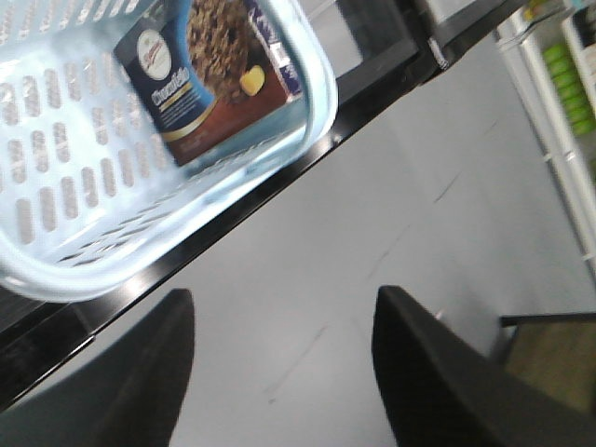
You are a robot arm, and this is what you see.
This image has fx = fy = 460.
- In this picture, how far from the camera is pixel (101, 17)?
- Roughly 39 cm.
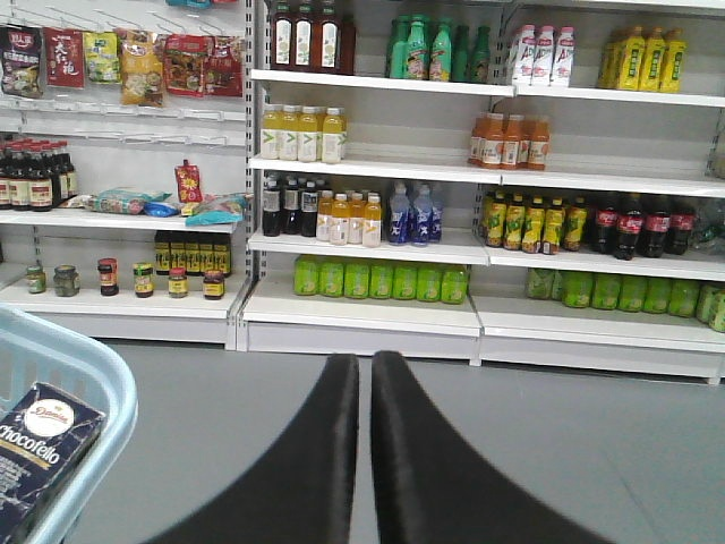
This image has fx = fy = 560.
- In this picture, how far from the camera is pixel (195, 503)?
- Roughly 132 cm.
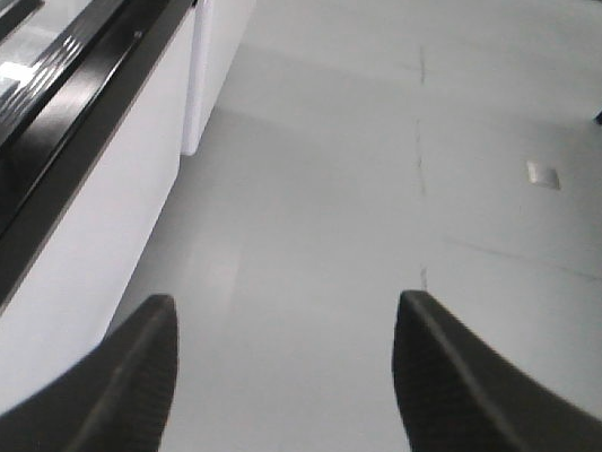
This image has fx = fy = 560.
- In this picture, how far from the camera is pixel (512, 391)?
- Roughly 8 cm.
